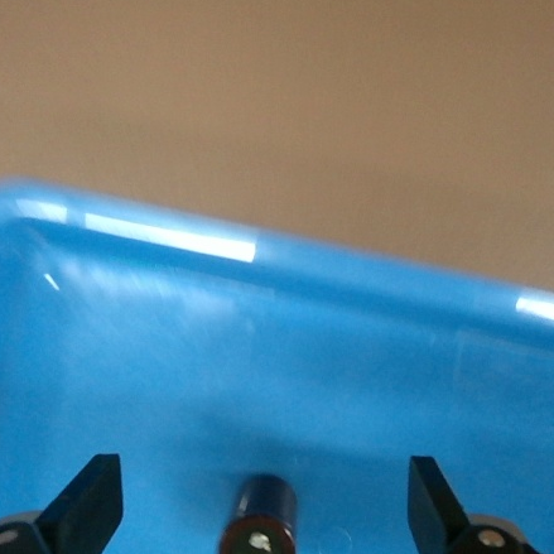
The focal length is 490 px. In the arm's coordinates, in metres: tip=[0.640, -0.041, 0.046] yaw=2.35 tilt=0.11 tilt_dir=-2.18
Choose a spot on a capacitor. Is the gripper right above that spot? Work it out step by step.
Capacitor: at (256, 547)
Where the gripper would land: (275, 439)
Offset right in the image ~ -0.003 m
Offset up in the image ~ -0.018 m
Image right, in the arm's axes = (cos(yaw), sin(yaw)) = (cos(2.35), sin(2.35)) = (-0.703, 0.711)
Image up, in the arm's axes = (-sin(yaw), cos(yaw)) = (-0.711, -0.703)
Move = offset right * image right + offset up * image up = -0.003 * (-0.703, 0.711) + (-0.018) * (-0.711, -0.703) = (0.015, 0.011) m
Goal = tip + move = (0.640, -0.041) + (0.015, 0.011) = (0.655, -0.030) m
Length of the move = sqrt(0.015**2 + 0.011**2) = 0.019 m
Lined up (within 0.02 m)? 0.019 < 0.02, so yes
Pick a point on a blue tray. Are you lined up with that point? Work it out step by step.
Blue tray: at (206, 350)
Where the gripper would land: (275, 439)
Offset right in the image ~ -0.030 m
Offset up in the image ~ 0.041 m
Image right, in the arm's axes = (cos(yaw), sin(yaw)) = (cos(2.35), sin(2.35)) = (-0.703, 0.711)
Image up, in the arm's axes = (-sin(yaw), cos(yaw)) = (-0.711, -0.703)
Move = offset right * image right + offset up * image up = -0.030 * (-0.703, 0.711) + 0.041 * (-0.711, -0.703) = (-0.008, -0.050) m
Goal = tip + move = (0.640, -0.041) + (-0.008, -0.050) = (0.632, -0.091) m
Length of the move = sqrt((-0.008)**2 + (-0.050)**2) = 0.051 m
Lined up (within 0.02 m)? 0.051 >= 0.02, so no
